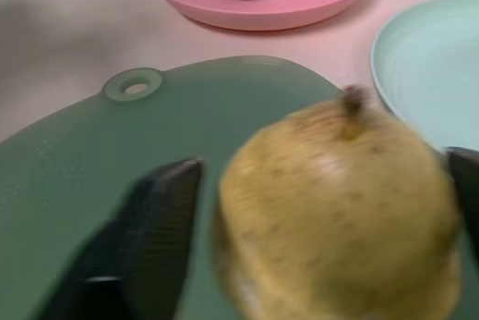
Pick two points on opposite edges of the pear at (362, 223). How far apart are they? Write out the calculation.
True size ≈ 5.9 cm
Opposite edges: (230, 299), (447, 176)
Size in the image = √((447 - 230)² + (299 - 176)²) = 249 px
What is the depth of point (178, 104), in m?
0.217
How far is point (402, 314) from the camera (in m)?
0.077
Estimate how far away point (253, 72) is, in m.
0.238
